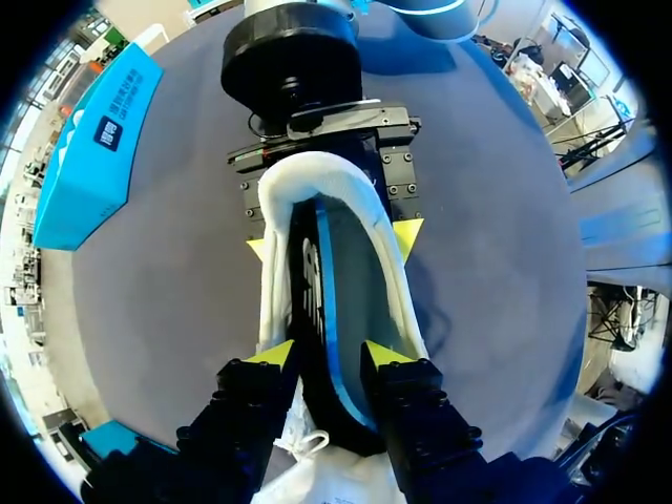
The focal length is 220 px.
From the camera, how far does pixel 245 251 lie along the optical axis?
19.5cm

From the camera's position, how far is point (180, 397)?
189mm

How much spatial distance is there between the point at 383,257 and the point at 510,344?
0.659 ft

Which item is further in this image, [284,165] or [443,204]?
[443,204]

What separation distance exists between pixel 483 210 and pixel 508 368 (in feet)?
0.569

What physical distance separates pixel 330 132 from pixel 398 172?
0.155ft

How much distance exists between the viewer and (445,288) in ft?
0.582

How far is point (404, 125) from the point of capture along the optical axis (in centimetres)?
11.0

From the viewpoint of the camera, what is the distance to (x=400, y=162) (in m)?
0.123

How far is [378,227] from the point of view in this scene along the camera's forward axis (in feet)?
0.298

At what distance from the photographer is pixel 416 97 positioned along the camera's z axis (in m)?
0.194

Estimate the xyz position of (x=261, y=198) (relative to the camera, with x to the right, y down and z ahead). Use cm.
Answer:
(-2.8, -2.3, 8.2)

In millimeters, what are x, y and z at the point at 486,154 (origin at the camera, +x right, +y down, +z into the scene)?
(170, -113, 182)

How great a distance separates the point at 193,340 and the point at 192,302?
4.2cm

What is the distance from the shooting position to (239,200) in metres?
0.200

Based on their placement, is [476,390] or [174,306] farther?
[174,306]

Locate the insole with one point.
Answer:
(341,306)

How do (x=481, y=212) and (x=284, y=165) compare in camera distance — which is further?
(x=481, y=212)
